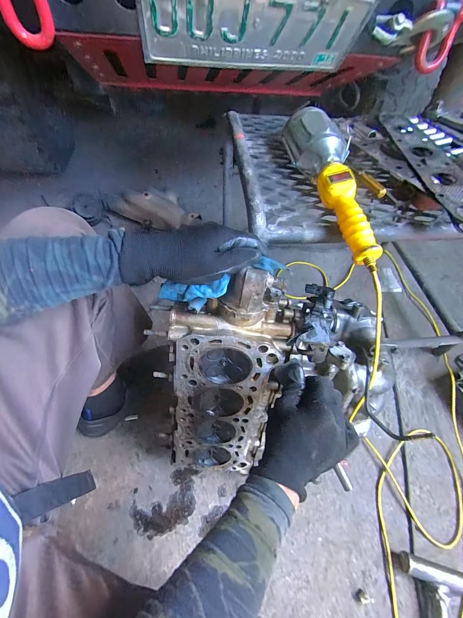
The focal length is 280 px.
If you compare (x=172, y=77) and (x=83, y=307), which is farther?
(x=172, y=77)

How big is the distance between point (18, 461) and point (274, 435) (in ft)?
1.029

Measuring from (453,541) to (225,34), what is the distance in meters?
1.096

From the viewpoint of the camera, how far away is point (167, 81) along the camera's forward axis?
0.783 m

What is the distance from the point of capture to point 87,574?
0.984 ft

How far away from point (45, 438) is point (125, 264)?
25.9 centimetres

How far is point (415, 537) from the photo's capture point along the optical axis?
1.945 feet

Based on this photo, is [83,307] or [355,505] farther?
[355,505]

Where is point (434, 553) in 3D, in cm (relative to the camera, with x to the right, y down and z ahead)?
(42.6, 51.1, 57.8)

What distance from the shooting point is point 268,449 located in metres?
0.320

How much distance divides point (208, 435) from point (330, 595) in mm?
397

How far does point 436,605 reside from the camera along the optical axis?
51.3 centimetres

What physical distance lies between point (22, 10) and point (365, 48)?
0.625m

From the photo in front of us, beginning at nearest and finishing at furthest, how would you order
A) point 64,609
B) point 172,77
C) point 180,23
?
point 64,609 → point 180,23 → point 172,77

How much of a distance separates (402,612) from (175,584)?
591 millimetres

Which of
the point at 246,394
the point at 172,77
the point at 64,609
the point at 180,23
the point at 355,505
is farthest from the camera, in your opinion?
the point at 172,77

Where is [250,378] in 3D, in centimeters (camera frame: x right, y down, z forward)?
(2.9, 10.4, 41.1)

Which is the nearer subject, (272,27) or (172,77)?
(272,27)

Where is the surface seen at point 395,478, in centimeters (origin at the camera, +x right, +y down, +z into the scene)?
(38.0, 39.1, 63.7)

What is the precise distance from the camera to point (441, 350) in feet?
2.739

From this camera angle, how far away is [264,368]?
39.7 cm

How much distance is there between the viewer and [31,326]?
0.339m

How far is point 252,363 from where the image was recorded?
15.48 inches
